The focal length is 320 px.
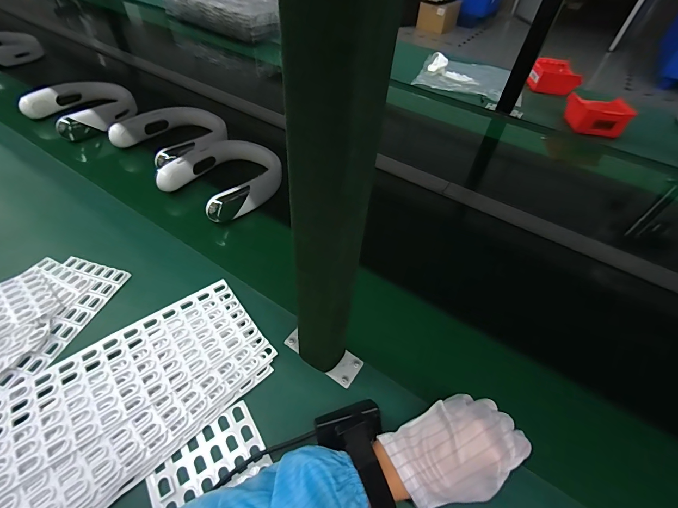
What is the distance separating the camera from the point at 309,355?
0.393m

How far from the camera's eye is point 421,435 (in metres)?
0.318

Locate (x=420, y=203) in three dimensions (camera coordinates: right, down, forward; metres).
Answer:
(0.175, -0.108, 0.695)

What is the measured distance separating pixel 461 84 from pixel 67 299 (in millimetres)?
1129

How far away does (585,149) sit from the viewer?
951 mm

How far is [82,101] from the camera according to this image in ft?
2.653

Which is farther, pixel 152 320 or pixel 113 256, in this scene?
pixel 113 256

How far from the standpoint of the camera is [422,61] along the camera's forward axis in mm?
1140

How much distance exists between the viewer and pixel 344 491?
27.2 cm

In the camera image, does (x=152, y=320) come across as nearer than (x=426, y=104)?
Yes

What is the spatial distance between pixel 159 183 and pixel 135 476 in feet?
1.489

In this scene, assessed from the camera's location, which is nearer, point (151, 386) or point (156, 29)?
point (151, 386)

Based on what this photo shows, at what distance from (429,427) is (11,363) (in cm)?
47.6

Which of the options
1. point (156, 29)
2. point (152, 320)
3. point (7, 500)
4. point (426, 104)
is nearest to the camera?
point (7, 500)

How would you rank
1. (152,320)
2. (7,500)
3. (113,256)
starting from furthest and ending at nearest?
(113,256) → (152,320) → (7,500)

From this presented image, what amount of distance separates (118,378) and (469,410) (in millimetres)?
378

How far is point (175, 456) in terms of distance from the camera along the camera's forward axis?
0.334m

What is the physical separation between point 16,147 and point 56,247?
0.781 feet

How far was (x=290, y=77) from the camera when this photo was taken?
16.5 centimetres

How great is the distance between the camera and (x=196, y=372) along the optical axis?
1.226 ft

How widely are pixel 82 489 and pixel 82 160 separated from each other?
73.0cm

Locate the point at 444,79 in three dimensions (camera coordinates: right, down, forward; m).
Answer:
(0.342, -0.566, 1.044)

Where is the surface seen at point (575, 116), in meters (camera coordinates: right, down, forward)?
(0.644, -0.373, 0.877)
